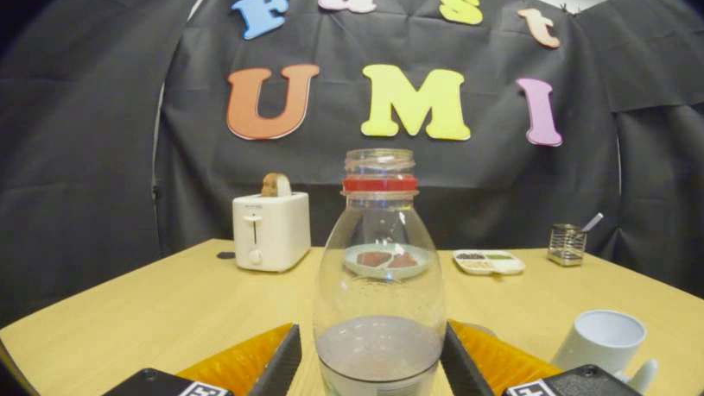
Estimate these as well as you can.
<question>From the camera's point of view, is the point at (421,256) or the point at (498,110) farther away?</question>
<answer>point at (498,110)</answer>
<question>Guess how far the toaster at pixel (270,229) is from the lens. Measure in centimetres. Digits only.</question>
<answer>51.8</answer>
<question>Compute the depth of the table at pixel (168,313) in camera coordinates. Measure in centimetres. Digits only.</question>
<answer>31.5</answer>
